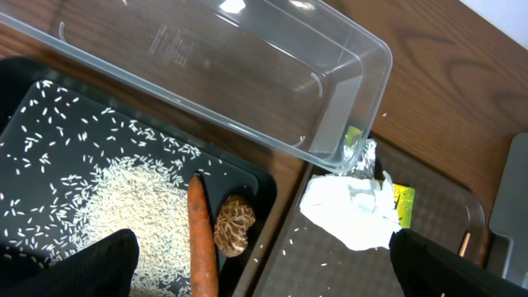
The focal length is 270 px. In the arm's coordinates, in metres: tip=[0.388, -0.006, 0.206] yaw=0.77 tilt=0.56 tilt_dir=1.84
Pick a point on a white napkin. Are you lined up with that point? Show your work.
White napkin: at (347, 205)
Spot straight below the gripper: (209, 184)
Error right in the image ≈ 0.155 m
Error up in the image ≈ -0.023 m
Image right, in the arm's axes = (cos(yaw), sin(yaw)) = (cos(0.77), sin(0.77)) = (0.718, 0.696)
Image up, in the arm's axes = (-sin(yaw), cos(yaw)) = (-0.696, 0.718)
Move = error right × image right + error up × image up = 0.155 × (0.718, 0.696) + (-0.023) × (-0.696, 0.718) = (0.127, 0.091) m
Goal = tip + move = (0.388, -0.006) + (0.127, 0.091) = (0.515, 0.085) m
Distance to move = √(0.127² + 0.091²) = 0.156 m
Lined up (within 0.02 m)? 0.156 ≥ 0.02, so no
